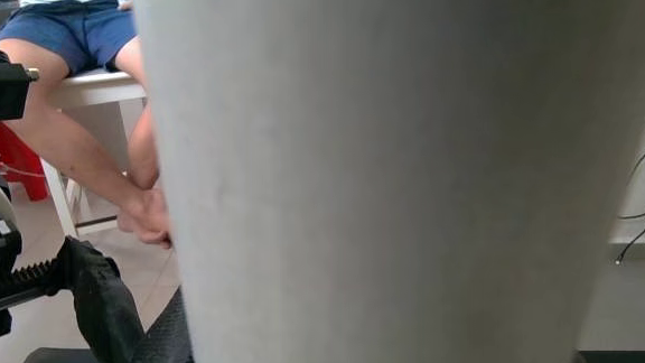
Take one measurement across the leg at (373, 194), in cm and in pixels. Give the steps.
Physical span ≈ 5.5 cm
Opposite edges: (166, 194), (624, 194)
Span in pixels = 624 − 166 = 458 px
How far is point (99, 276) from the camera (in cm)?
16.6
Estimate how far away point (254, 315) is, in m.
0.056
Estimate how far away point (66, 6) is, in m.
0.958
